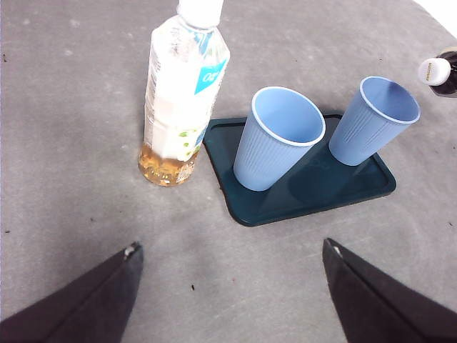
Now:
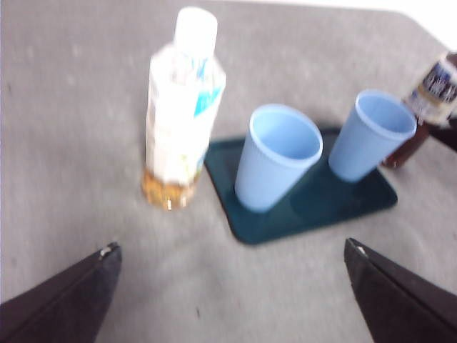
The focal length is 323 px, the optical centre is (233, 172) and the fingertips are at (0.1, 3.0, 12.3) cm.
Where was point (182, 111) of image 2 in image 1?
[183, 88]
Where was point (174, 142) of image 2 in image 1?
[174, 118]
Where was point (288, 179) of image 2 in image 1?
[287, 161]
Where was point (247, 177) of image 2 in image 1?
[246, 157]
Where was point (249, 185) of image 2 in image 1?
[248, 165]
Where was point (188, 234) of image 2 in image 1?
[185, 211]
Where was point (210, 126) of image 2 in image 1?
[211, 104]
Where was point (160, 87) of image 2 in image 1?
[161, 60]
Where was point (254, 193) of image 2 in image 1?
[253, 173]
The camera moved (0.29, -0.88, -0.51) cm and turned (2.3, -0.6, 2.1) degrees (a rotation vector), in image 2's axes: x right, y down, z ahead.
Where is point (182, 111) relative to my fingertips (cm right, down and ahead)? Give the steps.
Same point in image 1: (183, 88)
Lens distortion: small
Without the rotation = (183, 88) rotated by (-2.3, 0.6, -2.1) degrees = (184, 104)
Parallax in y = 104 − 111 = -7 px, too small to triangulate
Depth by eye ≈ 26.5 cm
Right of the camera = (x − centre x) × depth / focal length = (182 − 233) × 26.5 / 323 = -4.2 cm
Down from the camera = (y − centre y) × depth / focal length = (111 − 172) × 26.5 / 323 = -5.0 cm
From the fingertips = (right, down, depth) − fingertips = (-4.2, -5.0, 26.5) − (0.1, 3.0, 12.3) = (-4.3, -8.0, 14.2) cm
Between the fingers? no
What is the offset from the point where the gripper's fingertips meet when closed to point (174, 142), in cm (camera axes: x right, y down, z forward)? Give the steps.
Same point in image 1: (174, 118)
Lens distortion: small
Without the rotation = (174, 118) rotated by (-2.3, 0.6, -2.1) degrees = (176, 133)
Parallax in y = 133 − 142 = -9 px, too small to triangulate
Depth by eye ≈ 29.1 cm
Right of the camera = (x − centre x) × depth / focal length = (174 − 233) × 29.1 / 323 = -5.3 cm
Down from the camera = (y − centre y) × depth / focal length = (142 − 172) × 29.1 / 323 = -2.7 cm
From the fingertips = (right, down, depth) − fingertips = (-5.3, -2.7, 29.1) − (0.1, 3.0, 12.3) = (-5.4, -5.7, 16.8) cm
Between the fingers? no
